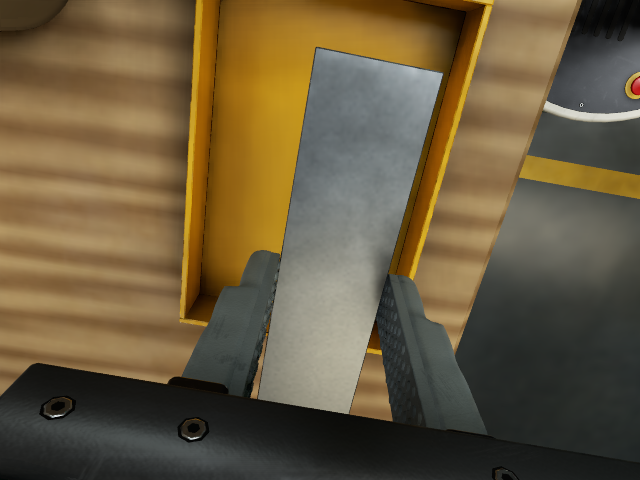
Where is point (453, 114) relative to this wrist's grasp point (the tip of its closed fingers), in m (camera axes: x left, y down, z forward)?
(-0.056, -0.074, 0.029)

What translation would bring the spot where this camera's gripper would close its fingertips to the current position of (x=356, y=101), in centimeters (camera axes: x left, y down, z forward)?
(-0.8, -6.1, -2.8)

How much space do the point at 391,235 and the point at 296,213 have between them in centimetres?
3.4

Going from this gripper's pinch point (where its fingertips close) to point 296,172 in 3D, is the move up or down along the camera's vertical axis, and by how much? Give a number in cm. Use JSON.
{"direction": "up", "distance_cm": 4.0}

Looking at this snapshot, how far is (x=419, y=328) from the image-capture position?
0.419ft

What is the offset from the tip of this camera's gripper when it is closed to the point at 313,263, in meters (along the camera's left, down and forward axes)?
(0.006, -0.009, -0.006)

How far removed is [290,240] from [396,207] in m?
0.039

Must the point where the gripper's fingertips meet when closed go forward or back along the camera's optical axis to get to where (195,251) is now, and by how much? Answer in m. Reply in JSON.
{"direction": "forward", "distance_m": 0.072}

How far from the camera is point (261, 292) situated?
0.432 ft

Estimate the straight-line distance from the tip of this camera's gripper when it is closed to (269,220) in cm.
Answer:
9.0

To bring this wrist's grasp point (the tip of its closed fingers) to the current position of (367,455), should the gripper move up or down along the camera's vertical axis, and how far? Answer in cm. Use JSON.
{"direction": "down", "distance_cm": 1.7}

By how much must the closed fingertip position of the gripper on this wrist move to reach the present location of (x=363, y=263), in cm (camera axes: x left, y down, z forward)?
(-1.2, -0.9, -0.7)

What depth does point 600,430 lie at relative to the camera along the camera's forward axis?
4.792 ft

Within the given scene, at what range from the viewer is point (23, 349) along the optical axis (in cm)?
28.7

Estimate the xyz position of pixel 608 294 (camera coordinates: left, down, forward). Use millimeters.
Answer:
(-843, 159, 1261)

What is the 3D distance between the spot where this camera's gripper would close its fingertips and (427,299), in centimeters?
11.7

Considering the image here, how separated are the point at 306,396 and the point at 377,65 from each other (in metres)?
0.131

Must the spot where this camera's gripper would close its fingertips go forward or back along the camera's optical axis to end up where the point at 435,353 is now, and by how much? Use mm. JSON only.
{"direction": "back", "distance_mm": 45}

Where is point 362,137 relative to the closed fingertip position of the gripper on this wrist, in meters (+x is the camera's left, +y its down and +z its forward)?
(-0.010, -0.051, -0.024)

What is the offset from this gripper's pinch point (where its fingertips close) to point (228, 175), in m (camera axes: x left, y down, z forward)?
(0.053, -0.052, 0.069)
